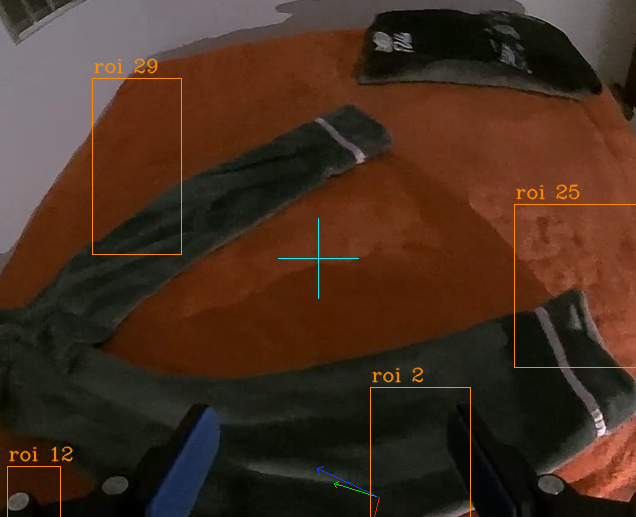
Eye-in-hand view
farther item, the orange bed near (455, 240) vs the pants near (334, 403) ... The orange bed
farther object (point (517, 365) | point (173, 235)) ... Point (173, 235)
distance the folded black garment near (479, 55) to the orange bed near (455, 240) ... 48.5 cm
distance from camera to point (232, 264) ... 53.7 cm
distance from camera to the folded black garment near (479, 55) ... 66.5 cm
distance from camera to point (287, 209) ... 57.8 cm
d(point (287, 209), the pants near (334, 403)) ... 31.1 cm
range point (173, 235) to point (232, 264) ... 12.6 cm
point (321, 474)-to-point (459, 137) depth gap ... 26.1 cm
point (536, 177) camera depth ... 52.0 cm
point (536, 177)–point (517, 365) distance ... 32.9 cm
